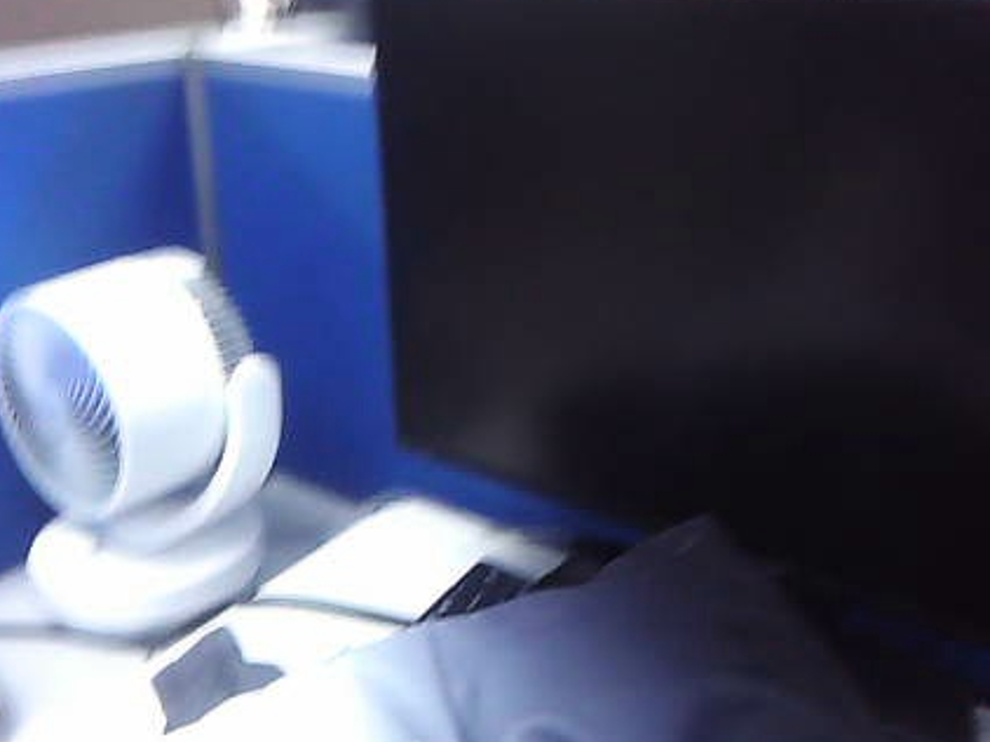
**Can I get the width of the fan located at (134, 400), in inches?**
I'd estimate 9.2 inches.

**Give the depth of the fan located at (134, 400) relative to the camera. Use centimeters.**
That's 83.7 centimeters.

